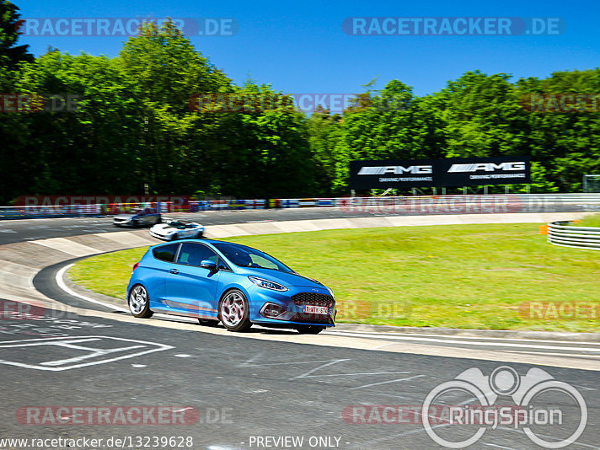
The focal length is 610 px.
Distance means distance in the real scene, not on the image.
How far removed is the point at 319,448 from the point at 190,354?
137 inches

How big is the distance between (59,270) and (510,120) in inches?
2562

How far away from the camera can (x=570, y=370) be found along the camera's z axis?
722 centimetres

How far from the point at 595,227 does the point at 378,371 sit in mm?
24913

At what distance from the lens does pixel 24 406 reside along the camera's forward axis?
5351 millimetres

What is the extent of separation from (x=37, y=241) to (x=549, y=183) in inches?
2490

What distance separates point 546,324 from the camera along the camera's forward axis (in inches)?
519

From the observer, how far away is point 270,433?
483 cm

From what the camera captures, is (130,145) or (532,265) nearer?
(532,265)

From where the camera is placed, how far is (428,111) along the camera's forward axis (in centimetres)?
7858

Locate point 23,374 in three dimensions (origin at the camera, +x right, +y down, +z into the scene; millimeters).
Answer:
(-2959, 1599, 6468)

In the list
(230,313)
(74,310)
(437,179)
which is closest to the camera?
(230,313)

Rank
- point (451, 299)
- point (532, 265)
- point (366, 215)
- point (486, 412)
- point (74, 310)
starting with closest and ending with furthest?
point (486, 412), point (74, 310), point (451, 299), point (532, 265), point (366, 215)

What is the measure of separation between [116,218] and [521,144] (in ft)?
181

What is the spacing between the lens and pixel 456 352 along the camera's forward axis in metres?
8.57

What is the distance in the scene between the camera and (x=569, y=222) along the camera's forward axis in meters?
35.7

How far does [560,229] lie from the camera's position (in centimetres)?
3058

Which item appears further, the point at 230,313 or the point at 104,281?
the point at 104,281

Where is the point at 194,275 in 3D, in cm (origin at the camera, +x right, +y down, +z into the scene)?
(-190, 90, 1091)

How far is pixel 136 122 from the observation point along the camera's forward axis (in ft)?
219

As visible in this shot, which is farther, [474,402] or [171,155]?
[171,155]

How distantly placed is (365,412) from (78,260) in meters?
22.6

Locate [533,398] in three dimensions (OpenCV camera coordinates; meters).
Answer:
(2.28, 1.69, 5.94)
